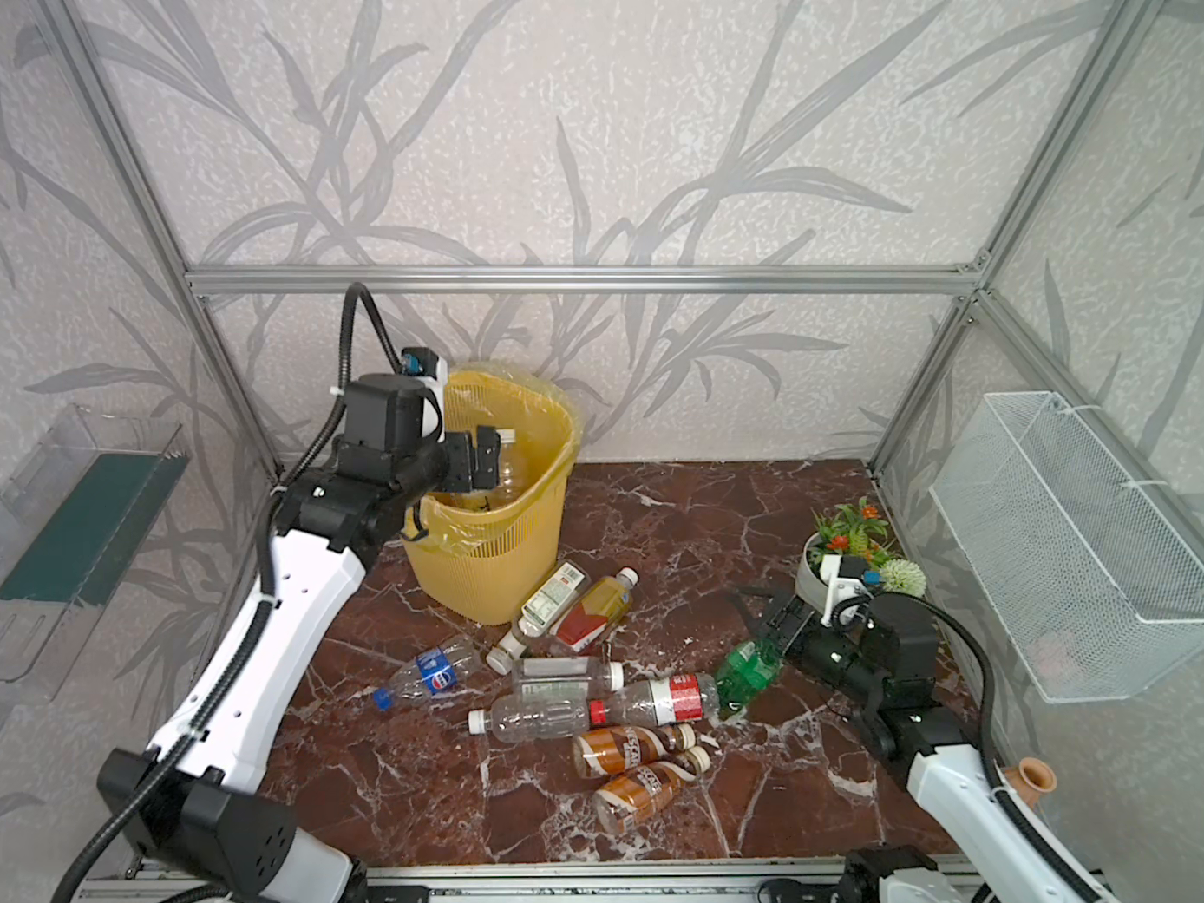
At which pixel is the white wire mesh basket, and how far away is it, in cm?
(1100, 589), 63.7 cm
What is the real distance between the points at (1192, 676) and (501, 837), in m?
0.79
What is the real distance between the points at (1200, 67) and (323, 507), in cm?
98.5
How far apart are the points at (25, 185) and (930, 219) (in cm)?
113.8
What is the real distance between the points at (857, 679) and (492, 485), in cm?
43.6
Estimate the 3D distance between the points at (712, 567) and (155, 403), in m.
0.90
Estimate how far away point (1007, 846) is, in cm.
48.2
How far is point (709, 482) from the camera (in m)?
1.21
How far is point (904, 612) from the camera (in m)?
0.63
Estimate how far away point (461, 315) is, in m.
1.03
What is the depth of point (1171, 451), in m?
0.70
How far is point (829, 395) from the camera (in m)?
1.16
